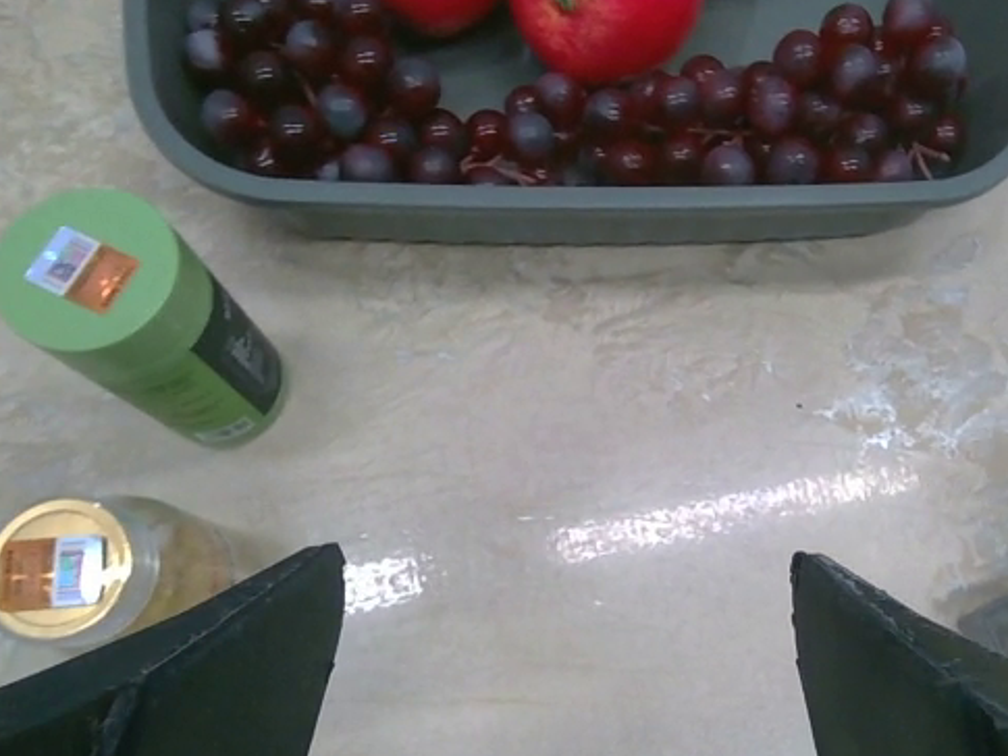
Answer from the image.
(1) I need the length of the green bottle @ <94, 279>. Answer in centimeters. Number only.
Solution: 10.6
